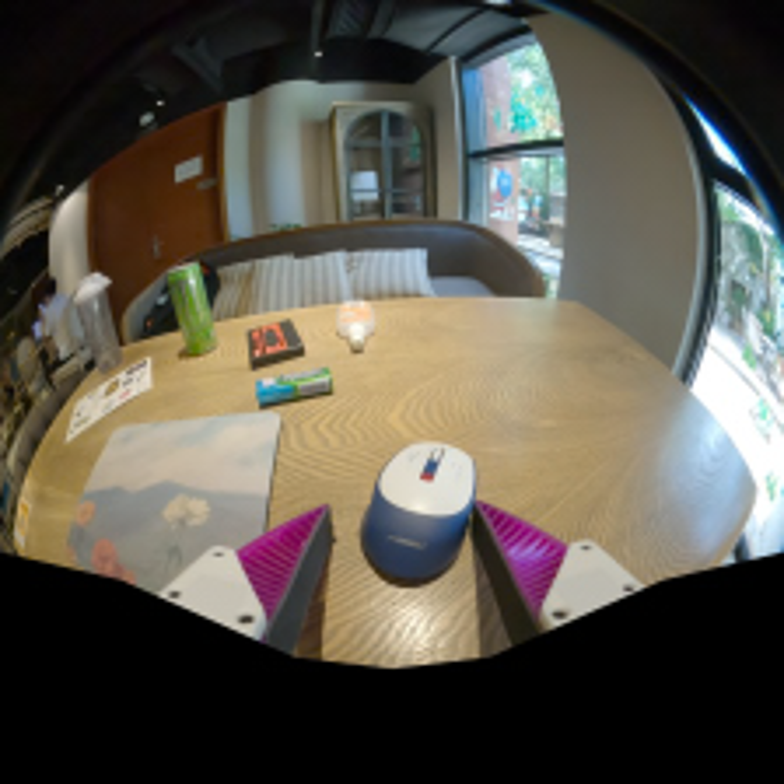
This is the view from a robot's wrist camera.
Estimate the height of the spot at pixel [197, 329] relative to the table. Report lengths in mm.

~46 mm

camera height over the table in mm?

~192 mm

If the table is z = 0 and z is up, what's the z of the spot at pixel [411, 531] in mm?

~55 mm

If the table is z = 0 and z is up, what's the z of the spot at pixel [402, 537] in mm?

~51 mm

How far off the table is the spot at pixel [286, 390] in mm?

~16 mm

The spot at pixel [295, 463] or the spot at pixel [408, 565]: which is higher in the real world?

the spot at pixel [408, 565]

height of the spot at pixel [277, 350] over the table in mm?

~16 mm

